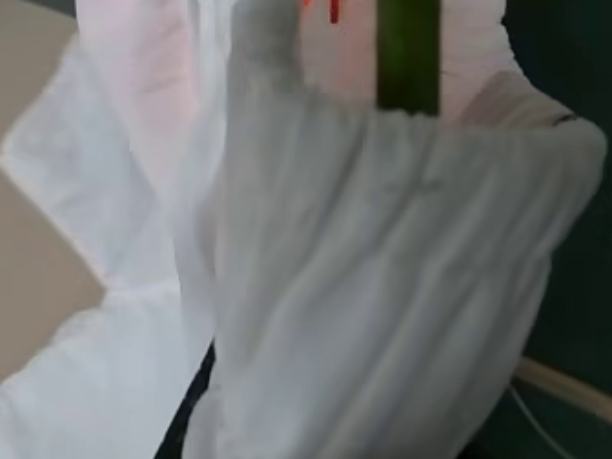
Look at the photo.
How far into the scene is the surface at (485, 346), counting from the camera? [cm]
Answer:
9.3 centimeters
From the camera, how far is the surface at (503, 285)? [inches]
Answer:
3.6 inches
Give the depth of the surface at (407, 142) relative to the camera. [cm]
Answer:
8.7 centimeters
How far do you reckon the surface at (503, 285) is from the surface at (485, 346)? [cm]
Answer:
0.8 centimeters
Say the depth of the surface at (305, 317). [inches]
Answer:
3.4 inches
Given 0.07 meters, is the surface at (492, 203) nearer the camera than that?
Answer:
no
